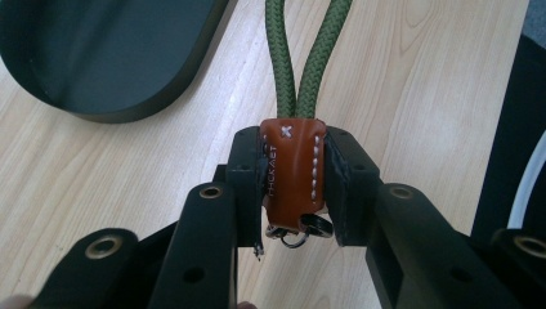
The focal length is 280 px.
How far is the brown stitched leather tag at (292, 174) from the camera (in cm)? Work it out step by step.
Actual size ≈ 3.8 cm
Endpoints: (292, 119), (292, 229)
Size in pixels = 229 - 119 = 110 px
Depth = focal length · actual size / size in pixels = 280 · 3.8 / 110 = 9.7 cm
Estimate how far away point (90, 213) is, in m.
0.22
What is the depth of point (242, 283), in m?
0.22
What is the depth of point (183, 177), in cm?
23.0
